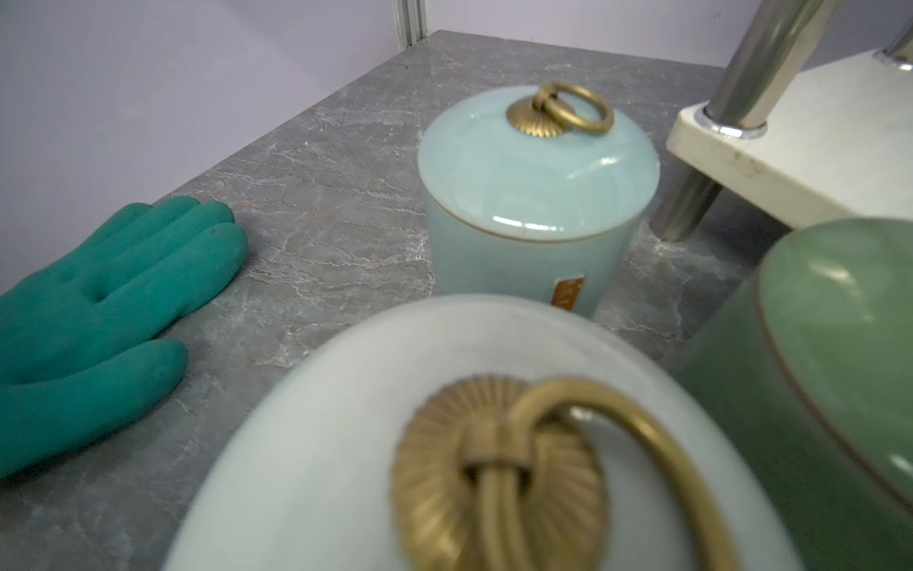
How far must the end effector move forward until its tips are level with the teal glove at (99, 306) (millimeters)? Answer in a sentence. For the fingertips to be even with the teal glove at (99, 306), the arm must advance 73 millimeters.
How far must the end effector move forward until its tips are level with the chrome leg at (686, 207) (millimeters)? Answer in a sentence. For the fingertips to be even with the chrome leg at (686, 207), the arm must advance 118 millimeters.
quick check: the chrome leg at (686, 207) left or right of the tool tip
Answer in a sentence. From the hand's current position, the chrome leg at (686, 207) is to the right.
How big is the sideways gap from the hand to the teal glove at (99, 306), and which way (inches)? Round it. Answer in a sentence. Taken left-right from the claw, the teal glove at (99, 306) is located 7 inches left.
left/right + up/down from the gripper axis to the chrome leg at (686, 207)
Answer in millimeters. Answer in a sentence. The alignment correction needed for the chrome leg at (686, 207) in the end effector's frame is 128 millimeters right and 41 millimeters up.
